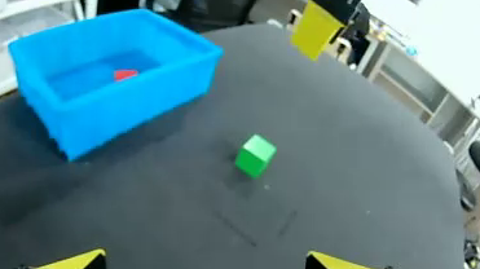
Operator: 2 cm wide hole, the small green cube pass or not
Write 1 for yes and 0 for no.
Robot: 0
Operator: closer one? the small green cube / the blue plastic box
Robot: small green cube
